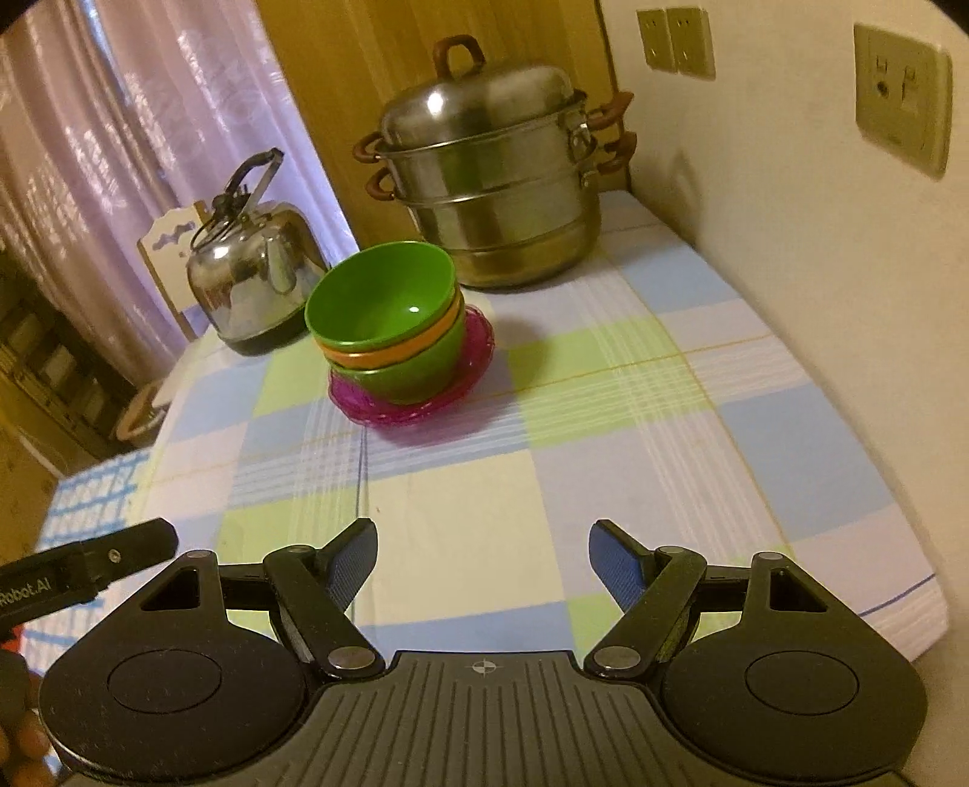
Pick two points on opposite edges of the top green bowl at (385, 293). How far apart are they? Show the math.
Real size ≈ 14.8 cm
Edge pixels: (309, 329), (452, 263)
Size in pixels = sqrt((452 - 309)^2 + (329 - 263)^2) = 157 px
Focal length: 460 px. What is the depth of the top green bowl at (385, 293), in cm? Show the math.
Distance from the camera = focal length * real size / size in pixels = 460 * 14.8 / 157 = 43.4 cm
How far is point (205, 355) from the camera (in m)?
0.727
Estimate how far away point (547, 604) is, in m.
0.309
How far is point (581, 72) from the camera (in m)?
0.567
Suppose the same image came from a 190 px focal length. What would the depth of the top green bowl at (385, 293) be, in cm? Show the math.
Distance from the camera = focal length * real size / size in pixels = 190 * 14.8 / 157 = 17.9 cm
